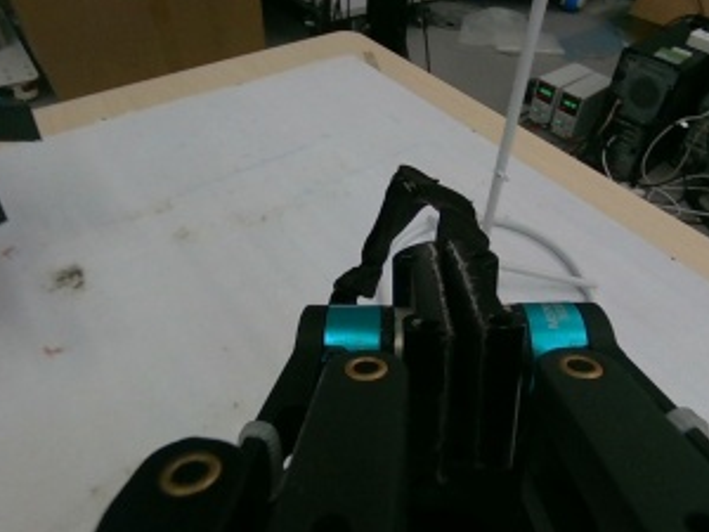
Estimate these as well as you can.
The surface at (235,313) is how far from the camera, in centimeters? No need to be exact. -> about 31 cm
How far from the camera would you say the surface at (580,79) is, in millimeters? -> about 1623 mm
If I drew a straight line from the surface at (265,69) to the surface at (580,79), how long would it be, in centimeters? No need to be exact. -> about 140 cm
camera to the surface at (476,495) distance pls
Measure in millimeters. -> about 81 mm
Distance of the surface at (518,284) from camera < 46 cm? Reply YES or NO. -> YES
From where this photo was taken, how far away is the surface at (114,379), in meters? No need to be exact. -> about 0.28 m
